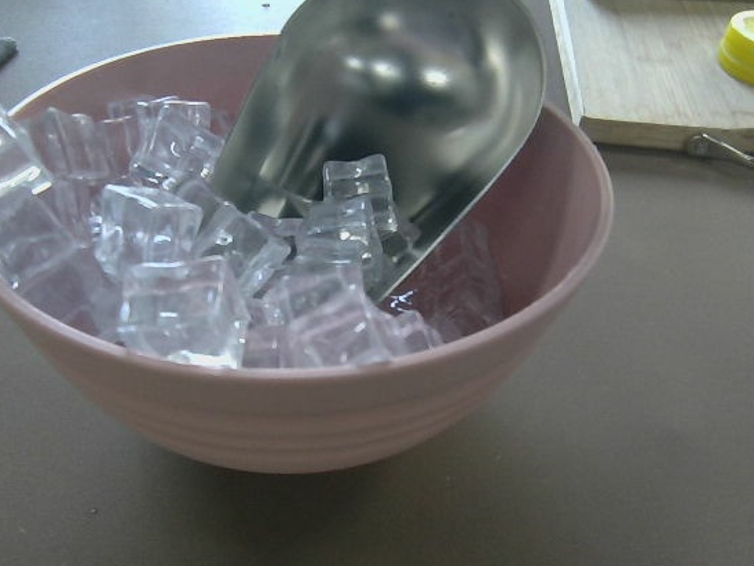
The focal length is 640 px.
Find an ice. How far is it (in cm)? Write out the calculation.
Location: (183, 311)
Opposite edges: (122, 300), (248, 315)
Apparent span = sqrt((248 - 122)^2 + (315 - 300)^2) = 127 px
Physical span ≈ 3.3 cm
Distance from the camera = focal length * physical span / apparent span = 640 * 3.3 / 127 = 16.6 cm
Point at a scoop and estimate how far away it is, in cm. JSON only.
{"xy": [428, 80], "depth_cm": 21.7}
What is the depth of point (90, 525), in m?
0.232
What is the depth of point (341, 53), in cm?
22.1
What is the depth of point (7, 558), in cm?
22.5
